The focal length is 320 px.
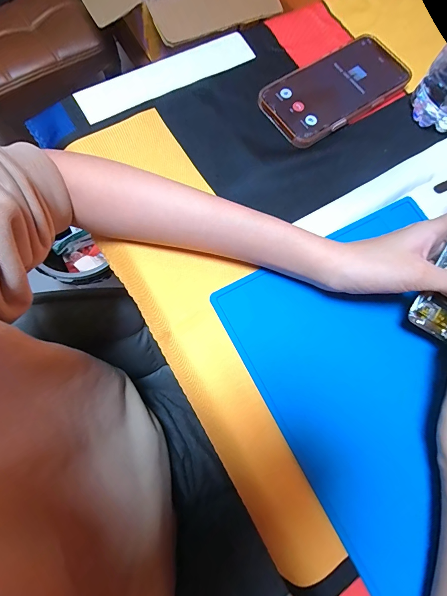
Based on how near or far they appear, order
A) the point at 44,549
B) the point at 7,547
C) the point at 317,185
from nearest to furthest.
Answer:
the point at 7,547
the point at 44,549
the point at 317,185

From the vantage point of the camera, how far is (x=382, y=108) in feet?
1.191

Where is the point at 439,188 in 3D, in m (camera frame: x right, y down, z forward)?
(0.223, -0.113, 0.332)

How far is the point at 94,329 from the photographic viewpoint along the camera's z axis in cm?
46.0

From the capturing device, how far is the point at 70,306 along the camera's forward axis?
17.25 inches

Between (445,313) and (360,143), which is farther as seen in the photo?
(360,143)

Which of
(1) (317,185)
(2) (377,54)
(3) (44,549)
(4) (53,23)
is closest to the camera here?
(3) (44,549)

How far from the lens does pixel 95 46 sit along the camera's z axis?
0.782m

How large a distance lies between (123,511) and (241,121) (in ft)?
1.450

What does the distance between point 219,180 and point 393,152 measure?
187 millimetres

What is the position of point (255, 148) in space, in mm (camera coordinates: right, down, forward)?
(34, -158, 340)

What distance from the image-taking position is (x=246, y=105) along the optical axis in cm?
35.6

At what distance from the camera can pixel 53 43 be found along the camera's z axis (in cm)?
81.2

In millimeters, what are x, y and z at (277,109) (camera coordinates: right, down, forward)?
(57, -199, 342)

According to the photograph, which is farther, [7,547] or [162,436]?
[162,436]

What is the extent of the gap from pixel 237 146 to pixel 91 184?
0.540ft

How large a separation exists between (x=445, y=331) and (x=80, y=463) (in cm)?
36.5

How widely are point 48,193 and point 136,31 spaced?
2.208ft

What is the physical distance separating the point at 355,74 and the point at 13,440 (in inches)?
18.72

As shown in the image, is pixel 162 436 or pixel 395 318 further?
pixel 162 436

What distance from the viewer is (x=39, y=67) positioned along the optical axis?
0.766 m

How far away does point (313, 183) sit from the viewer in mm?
325

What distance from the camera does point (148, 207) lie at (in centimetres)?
25.2
